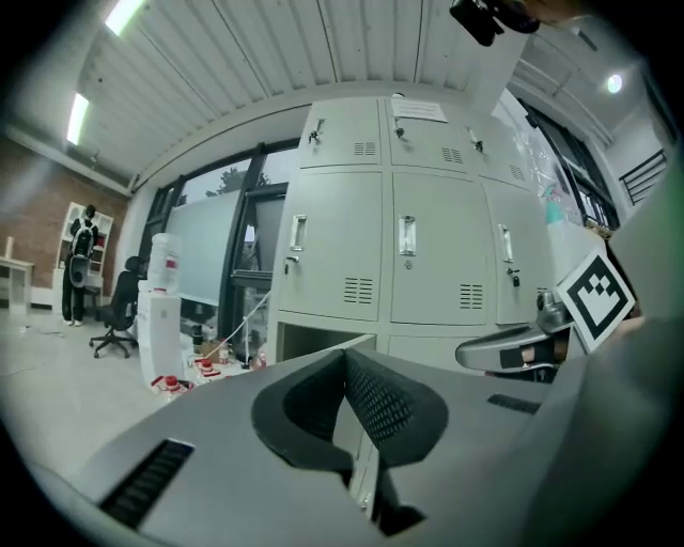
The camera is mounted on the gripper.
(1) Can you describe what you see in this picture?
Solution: A wide-angle view past a gripper's dark fingertips shows a bank of pale metal lockers, with a water dispenser, an office chair and a brick wall off to the left and a black-and-white square marker on the right.
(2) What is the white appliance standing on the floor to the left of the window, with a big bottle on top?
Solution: It is a water dispenser.
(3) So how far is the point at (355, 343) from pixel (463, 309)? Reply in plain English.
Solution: The actual distance between the point at (355, 343) and pixel (463, 309) is close to 287 mm.
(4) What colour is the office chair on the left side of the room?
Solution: The office chair is black.
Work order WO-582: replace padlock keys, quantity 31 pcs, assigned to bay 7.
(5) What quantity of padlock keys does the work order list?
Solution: 31 pcs
